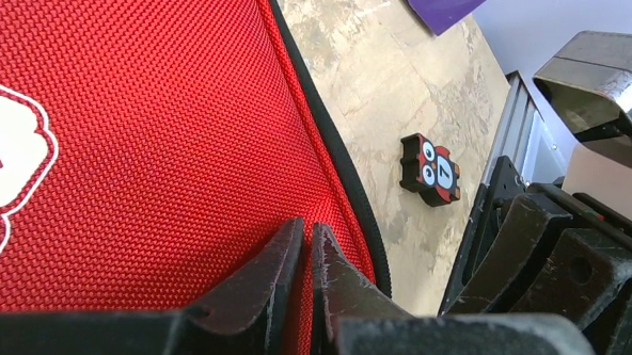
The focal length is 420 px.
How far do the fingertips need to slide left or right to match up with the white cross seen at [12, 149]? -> 6.1cm to the left
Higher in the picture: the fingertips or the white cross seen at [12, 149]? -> the white cross seen at [12, 149]
